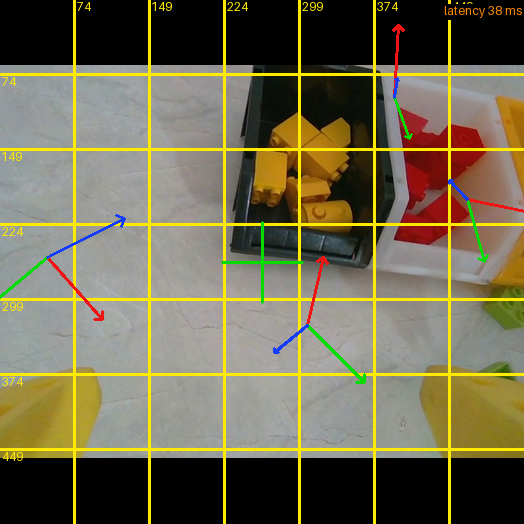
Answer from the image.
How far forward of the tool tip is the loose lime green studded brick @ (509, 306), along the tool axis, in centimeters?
18.1
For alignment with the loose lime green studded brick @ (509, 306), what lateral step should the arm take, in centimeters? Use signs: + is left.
-23.6
